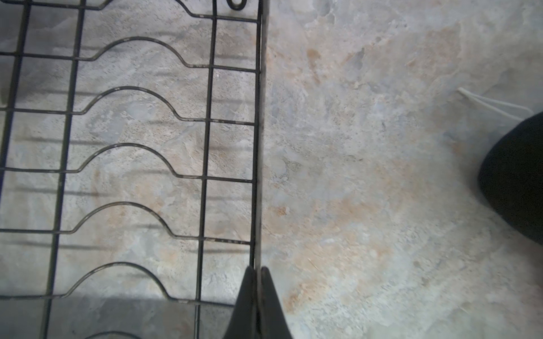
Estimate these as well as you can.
What is the distance between the camera and point (x=202, y=184)?
Roughly 14.6 centimeters

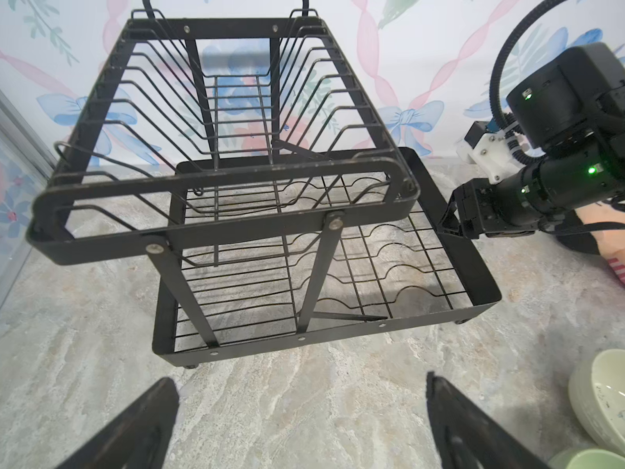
What is the distance between the camera and point (x=418, y=350)?
Roughly 35.1 centimeters

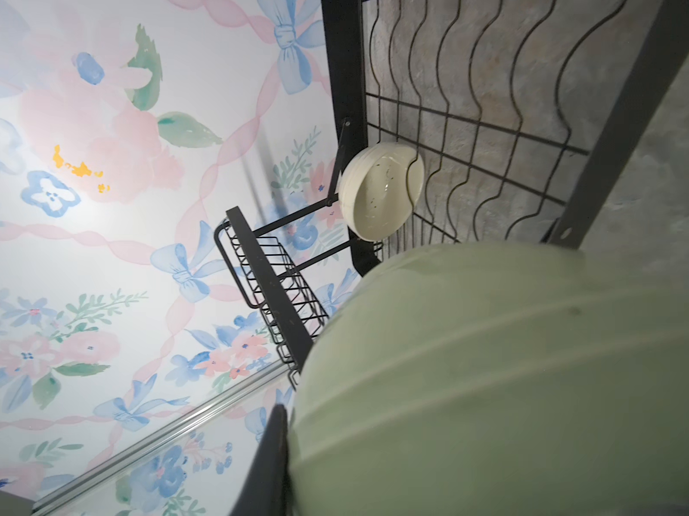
What is the distance between the camera and point (x=118, y=486)?
Roughly 63.6 centimeters

